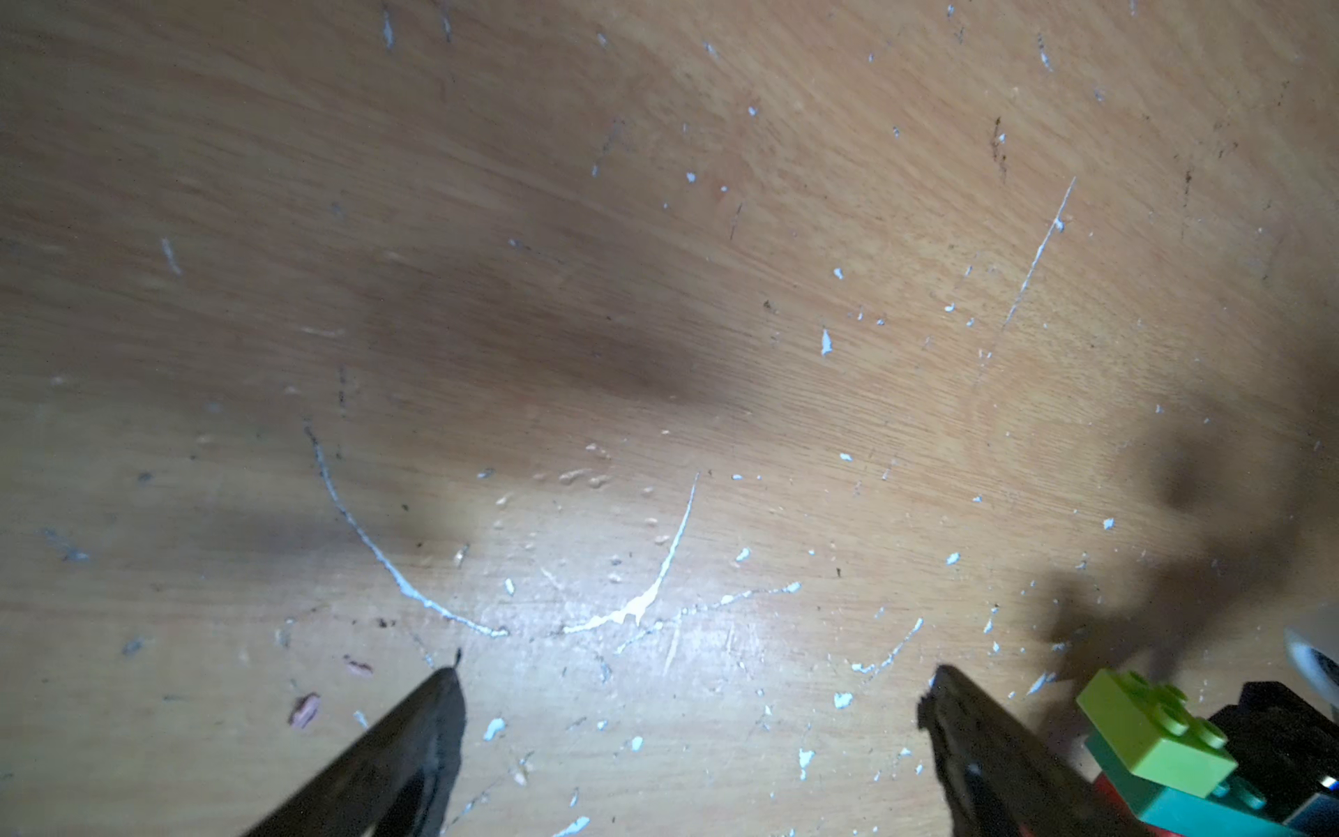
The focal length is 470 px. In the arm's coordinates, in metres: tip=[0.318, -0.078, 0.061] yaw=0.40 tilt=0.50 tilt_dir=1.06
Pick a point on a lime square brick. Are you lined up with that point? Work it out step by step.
Lime square brick: pixel (1164, 742)
Where the gripper would land: (616, 571)
Gap right in the image ≈ 0.209 m
Gap up in the image ≈ -0.086 m
Image right, in the arm's axes = (cos(yaw), sin(yaw)) = (cos(0.40), sin(0.40)) = (0.921, 0.389)
Image up, in the arm's axes = (-sin(yaw), cos(yaw)) = (-0.389, 0.921)
Move = gap right × image right + gap up × image up = 0.209 × (0.921, 0.389) + (-0.086) × (-0.389, 0.921) = (0.226, 0.002) m
New position = tip + move = (0.318, -0.078) + (0.226, 0.002) = (0.544, -0.076) m
Distance to move = √(0.226² + 0.002²) = 0.226 m
Lined up (within 0.02 m)? 0.226 ≥ 0.02, so no
